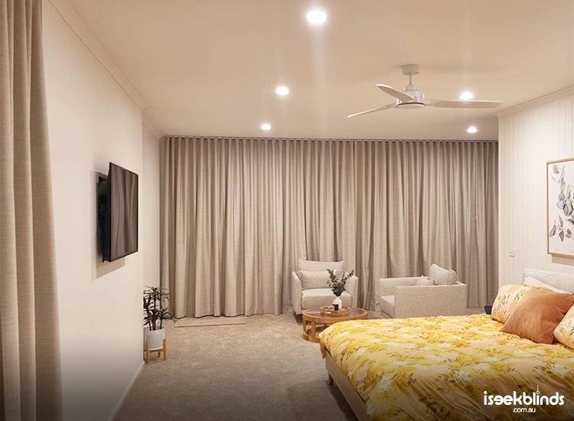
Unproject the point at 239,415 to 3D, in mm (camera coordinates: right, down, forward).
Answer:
(-368, 1575, 3602)

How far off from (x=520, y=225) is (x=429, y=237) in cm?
250

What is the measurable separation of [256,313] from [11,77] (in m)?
5.85

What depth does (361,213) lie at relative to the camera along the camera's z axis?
741cm

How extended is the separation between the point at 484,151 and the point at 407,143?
1.26 metres

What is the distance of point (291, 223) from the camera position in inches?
286

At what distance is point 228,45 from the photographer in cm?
312

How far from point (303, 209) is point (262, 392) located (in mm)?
3611

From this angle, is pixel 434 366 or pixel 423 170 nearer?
pixel 434 366

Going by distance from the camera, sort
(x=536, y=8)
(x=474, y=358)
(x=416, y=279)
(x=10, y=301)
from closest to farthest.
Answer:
(x=10, y=301) → (x=536, y=8) → (x=474, y=358) → (x=416, y=279)

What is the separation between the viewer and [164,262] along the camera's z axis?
6.86 meters

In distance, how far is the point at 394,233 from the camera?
7410 mm

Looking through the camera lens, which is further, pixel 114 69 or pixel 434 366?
pixel 114 69

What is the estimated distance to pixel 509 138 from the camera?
16.8 feet

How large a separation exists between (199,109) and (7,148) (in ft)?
11.7

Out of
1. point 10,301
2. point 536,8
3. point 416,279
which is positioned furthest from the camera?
point 416,279

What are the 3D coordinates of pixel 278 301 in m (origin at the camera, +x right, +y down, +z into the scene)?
(-0.13, 1.39, 7.13)

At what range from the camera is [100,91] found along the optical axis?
10.7 feet

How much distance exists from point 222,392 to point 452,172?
5.18 m

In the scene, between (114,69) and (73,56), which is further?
(114,69)

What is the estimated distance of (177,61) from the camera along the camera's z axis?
11.3ft

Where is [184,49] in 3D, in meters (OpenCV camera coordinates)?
(-0.70, -1.10, 3.19)

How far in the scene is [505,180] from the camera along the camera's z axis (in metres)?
5.18
